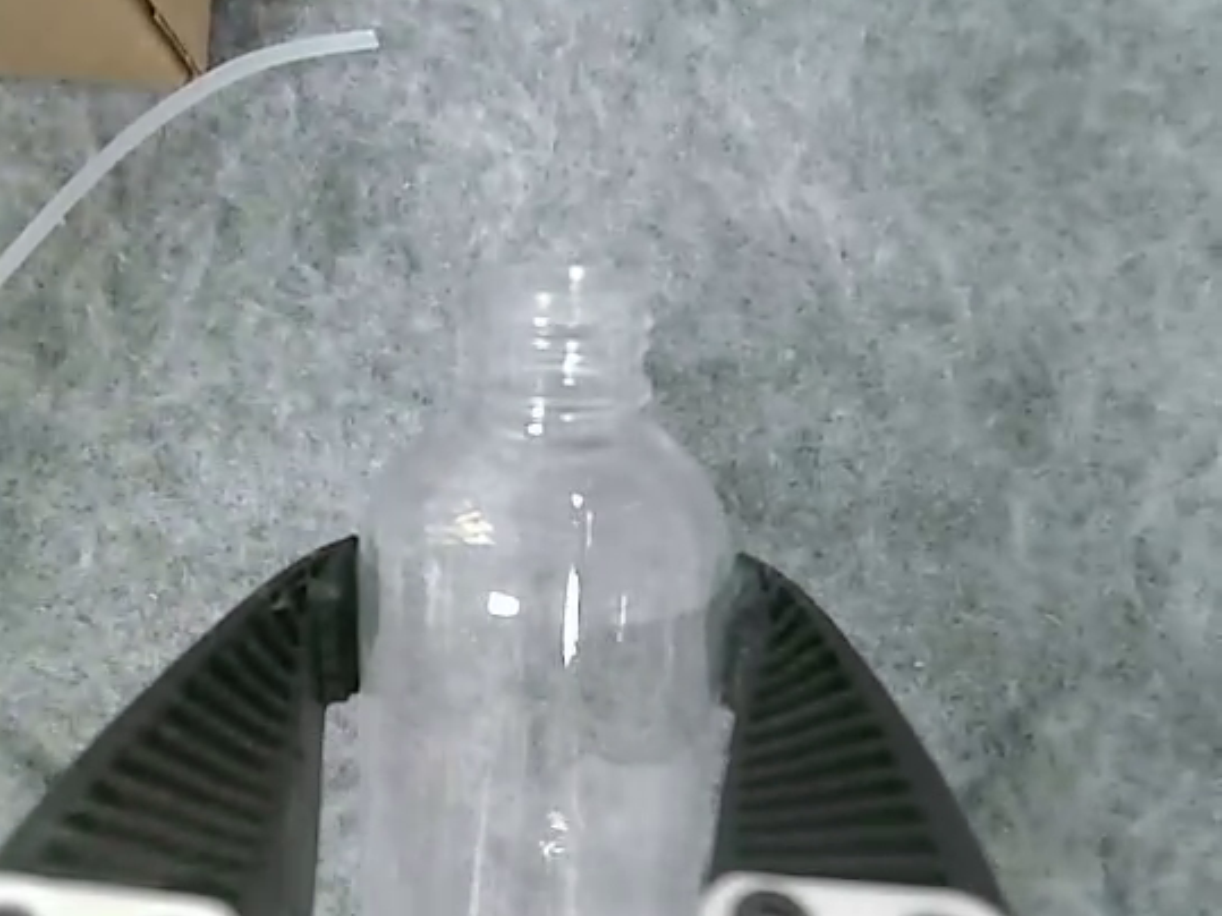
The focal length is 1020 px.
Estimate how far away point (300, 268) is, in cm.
17.5
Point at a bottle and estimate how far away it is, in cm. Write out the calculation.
Position in the image: (545, 545)
Edges: (361, 610), (706, 616)
Span in pixels = sqrt((706 - 361)**2 + (616 - 610)**2) = 345 px
Physical span ~ 4.3 cm
Distance = focal length * physical span / span in pixels = 1020 * 4.3 / 345 = 12.7 cm
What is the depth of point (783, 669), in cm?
11.1
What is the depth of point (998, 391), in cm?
17.4
